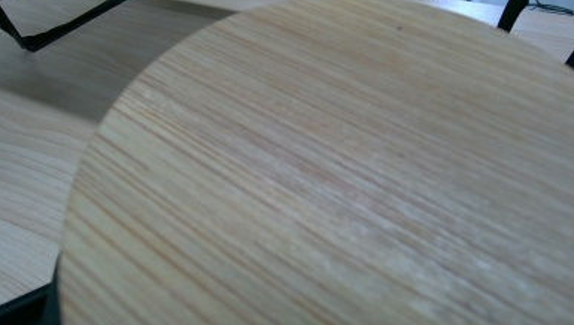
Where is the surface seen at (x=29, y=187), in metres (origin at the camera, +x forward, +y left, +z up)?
(0.238, 0.189, -0.018)

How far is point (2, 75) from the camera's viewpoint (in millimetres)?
335

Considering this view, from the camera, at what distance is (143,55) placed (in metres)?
0.35

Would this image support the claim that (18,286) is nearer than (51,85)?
Yes

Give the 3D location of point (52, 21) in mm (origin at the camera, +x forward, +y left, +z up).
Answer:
(413, 300, 181)

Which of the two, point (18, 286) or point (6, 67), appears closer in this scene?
point (18, 286)

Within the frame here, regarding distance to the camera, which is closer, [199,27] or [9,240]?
[9,240]

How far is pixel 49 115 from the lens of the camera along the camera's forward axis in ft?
0.95

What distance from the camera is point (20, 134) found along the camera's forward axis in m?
0.28

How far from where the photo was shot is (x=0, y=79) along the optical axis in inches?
12.98

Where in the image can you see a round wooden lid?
[348, 181]

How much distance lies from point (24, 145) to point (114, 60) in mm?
129

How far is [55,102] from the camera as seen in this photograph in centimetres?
30.3

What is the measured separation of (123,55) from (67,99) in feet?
0.26

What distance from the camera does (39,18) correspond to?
41.8 centimetres

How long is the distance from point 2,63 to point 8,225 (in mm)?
233

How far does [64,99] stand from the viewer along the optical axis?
30.6 centimetres

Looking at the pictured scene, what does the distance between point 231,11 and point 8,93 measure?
0.26 m
